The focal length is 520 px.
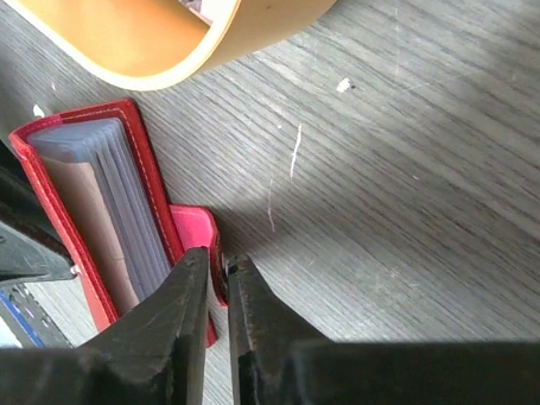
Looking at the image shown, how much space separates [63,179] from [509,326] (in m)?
0.137

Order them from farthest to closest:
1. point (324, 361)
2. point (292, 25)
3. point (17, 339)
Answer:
point (17, 339) > point (292, 25) > point (324, 361)

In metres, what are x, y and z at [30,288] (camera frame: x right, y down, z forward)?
(-0.181, 0.064, 0.371)

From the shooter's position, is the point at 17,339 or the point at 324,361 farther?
the point at 17,339

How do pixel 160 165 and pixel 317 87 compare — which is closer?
pixel 317 87

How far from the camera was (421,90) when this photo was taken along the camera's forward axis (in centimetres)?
10.7

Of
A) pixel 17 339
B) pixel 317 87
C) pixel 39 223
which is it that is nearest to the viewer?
pixel 317 87

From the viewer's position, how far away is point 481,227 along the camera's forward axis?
11.2 centimetres

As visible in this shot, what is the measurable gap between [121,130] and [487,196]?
118 millimetres

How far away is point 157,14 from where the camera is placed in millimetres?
121

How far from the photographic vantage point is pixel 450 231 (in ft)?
0.383

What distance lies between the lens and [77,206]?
0.564 feet

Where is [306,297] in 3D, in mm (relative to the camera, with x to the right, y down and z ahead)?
(11, 29, 160)

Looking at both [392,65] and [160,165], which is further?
[160,165]

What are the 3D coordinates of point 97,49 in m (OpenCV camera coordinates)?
(-0.037, -0.033, 0.106)

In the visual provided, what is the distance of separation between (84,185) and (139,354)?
0.340 ft

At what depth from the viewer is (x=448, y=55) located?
0.101m

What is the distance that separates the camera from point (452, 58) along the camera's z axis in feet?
0.330

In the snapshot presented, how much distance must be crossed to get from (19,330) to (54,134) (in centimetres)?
32.5

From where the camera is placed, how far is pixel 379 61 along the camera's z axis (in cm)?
11.1

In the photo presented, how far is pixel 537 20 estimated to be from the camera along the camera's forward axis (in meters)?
0.089
